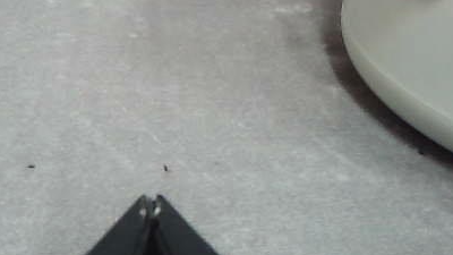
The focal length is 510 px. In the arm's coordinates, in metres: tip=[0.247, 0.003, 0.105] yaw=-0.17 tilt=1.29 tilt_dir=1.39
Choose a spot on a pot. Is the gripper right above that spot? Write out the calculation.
Pot: pixel (422, 8)
Going straight down, the gripper lands: below the image
Offset right in the image ≈ 0.135 m
Offset up in the image ≈ 0.143 m
Image right, in the arm's axes = (cos(yaw), sin(yaw)) = (cos(-0.17), sin(-0.17)) = (0.986, -0.169)
Image up, in the arm's axes = (-sin(yaw), cos(yaw)) = (0.169, 0.986)
Move = offset right × image right + offset up × image up = 0.135 × (0.986, -0.169) + 0.143 × (0.169, 0.986) = (0.157, 0.118) m
Goal = tip + move = (0.247, 0.003) + (0.157, 0.118) = (0.404, 0.121) m
Distance to move = √(0.157² + 0.118²) = 0.196 m
Lined up (within 0.02 m)? 0.196 ≥ 0.02, so no
